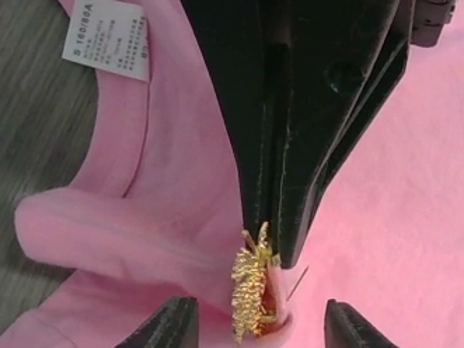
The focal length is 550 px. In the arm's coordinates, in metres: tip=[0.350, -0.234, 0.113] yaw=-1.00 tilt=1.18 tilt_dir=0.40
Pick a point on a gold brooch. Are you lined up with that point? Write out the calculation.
Gold brooch: pixel (254, 315)
Where the gripper would land if lowered vertically: (241, 319)
Offset right in the image: about 0.006 m
Offset up in the image: about 0.002 m
Image right, in the arm's axes = (cos(yaw), sin(yaw)) = (cos(-1.00), sin(-1.00)) = (0.540, -0.841)
Image up, in the arm's axes = (-sin(yaw), cos(yaw)) = (0.841, 0.540)
Move = offset right * image right + offset up * image up = 0.006 * (0.540, -0.841) + 0.002 * (0.841, 0.540) = (0.005, -0.004) m
Goal = tip + move = (0.350, -0.234) + (0.005, -0.004) = (0.355, -0.238) m
Distance to move = sqrt(0.005^2 + (-0.004)^2) = 0.006 m
Lined up (within 0.02 m)? 0.006 < 0.02, so yes
